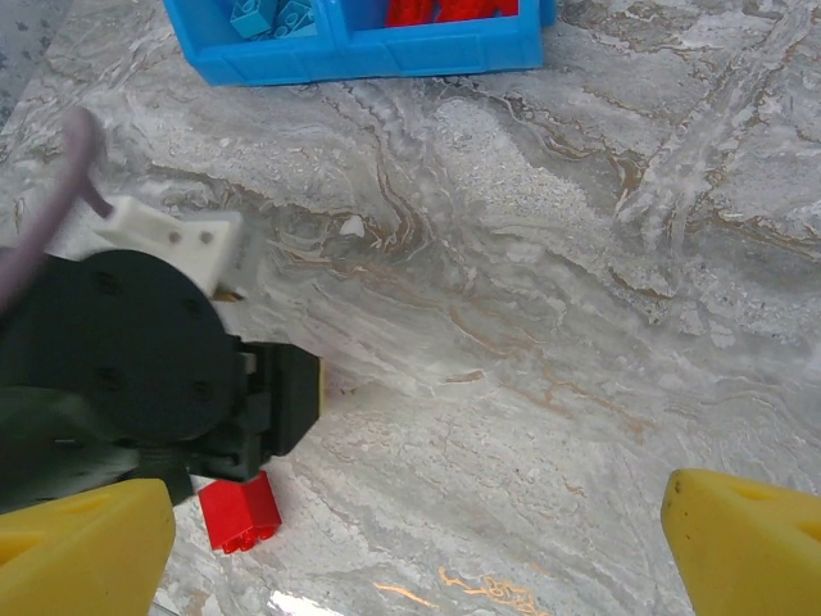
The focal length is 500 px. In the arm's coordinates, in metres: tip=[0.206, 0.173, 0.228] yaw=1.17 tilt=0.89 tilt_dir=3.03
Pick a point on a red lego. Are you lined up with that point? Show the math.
Red lego: pixel (240, 512)
Going straight down, the gripper lands at: (545, 509)
Error right in the image ≈ -0.178 m
Error up in the image ≈ 0.000 m
Image right, in the arm's axes = (cos(yaw), sin(yaw)) = (cos(1.17), sin(1.17)) = (0.390, 0.921)
Image up, in the arm's axes = (-sin(yaw), cos(yaw)) = (-0.921, 0.390)
Move = error right × image right + error up × image up = -0.178 × (0.390, 0.921) + 0.000 × (-0.921, 0.390) = (-0.069, -0.164) m
Goal = tip + move = (0.206, 0.173) + (-0.069, -0.164) = (0.137, 0.009) m
Length of the move = √((-0.069)² + (-0.164)²) = 0.178 m
Lined up (within 0.02 m)? 0.178 ≥ 0.02, so no
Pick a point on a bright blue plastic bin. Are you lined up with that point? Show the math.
Bright blue plastic bin: pixel (352, 45)
Going straight down, the gripper lands at: (545, 509)
Error right in the image ≈ -0.097 m
Error up in the image ≈ 0.324 m
Image right, in the arm's axes = (cos(yaw), sin(yaw)) = (cos(1.17), sin(1.17)) = (0.390, 0.921)
Image up, in the arm's axes = (-sin(yaw), cos(yaw)) = (-0.921, 0.390)
Move = error right × image right + error up × image up = -0.097 × (0.390, 0.921) + 0.324 × (-0.921, 0.390) = (-0.336, 0.037) m
Goal = tip + move = (0.206, 0.173) + (-0.336, 0.037) = (-0.130, 0.210) m
Length of the move = √((-0.336)² + 0.037²) = 0.338 m
Lined up (within 0.02 m)? 0.338 ≥ 0.02, so no
